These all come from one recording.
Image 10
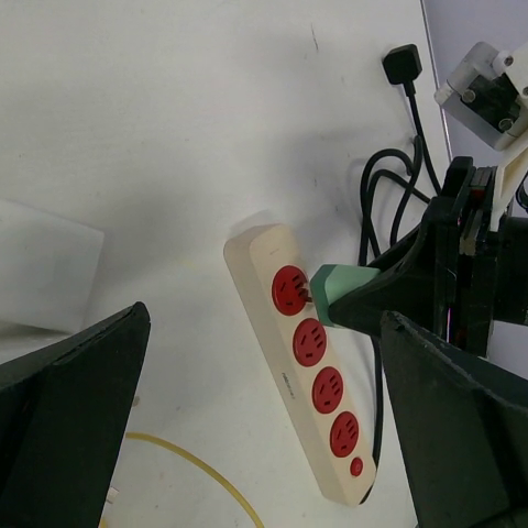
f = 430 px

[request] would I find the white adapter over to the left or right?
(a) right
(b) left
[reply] b
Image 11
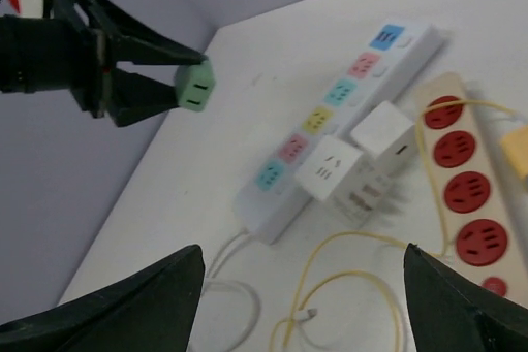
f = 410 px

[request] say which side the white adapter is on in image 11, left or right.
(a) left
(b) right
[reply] b
